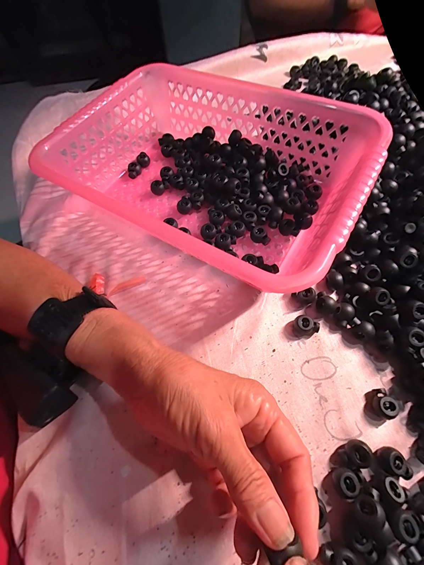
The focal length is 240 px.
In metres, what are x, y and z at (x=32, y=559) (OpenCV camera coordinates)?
(-0.124, 0.192, 0.169)

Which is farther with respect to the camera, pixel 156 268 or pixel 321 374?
pixel 156 268

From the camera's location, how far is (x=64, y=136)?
26.4 centimetres

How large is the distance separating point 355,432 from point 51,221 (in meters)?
0.375

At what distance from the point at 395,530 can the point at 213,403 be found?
152 mm

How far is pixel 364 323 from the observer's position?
0.729 ft

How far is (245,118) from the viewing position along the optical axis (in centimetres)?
29.4

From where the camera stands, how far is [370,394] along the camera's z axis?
20.6 cm

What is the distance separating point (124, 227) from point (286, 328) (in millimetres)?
219

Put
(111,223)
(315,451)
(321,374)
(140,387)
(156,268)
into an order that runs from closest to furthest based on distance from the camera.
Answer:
(140,387)
(315,451)
(321,374)
(156,268)
(111,223)

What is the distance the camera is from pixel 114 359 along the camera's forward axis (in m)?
0.169

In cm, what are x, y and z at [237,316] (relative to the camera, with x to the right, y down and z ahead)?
(2.6, 3.4, 24.4)

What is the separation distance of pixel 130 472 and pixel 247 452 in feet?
0.359

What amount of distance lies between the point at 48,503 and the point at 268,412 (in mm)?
173

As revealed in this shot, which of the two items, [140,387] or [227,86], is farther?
[227,86]

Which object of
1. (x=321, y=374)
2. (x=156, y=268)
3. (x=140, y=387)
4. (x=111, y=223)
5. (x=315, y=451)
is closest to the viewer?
(x=140, y=387)

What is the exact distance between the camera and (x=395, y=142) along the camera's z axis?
0.272 meters

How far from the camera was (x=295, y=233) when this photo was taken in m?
0.261

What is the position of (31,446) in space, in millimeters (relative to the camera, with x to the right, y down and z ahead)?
(-147, 133, 198)

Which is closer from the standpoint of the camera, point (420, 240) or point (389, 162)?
point (420, 240)

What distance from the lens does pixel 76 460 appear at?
18.9 cm

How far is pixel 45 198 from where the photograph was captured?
312 mm

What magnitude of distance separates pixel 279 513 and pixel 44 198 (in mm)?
384
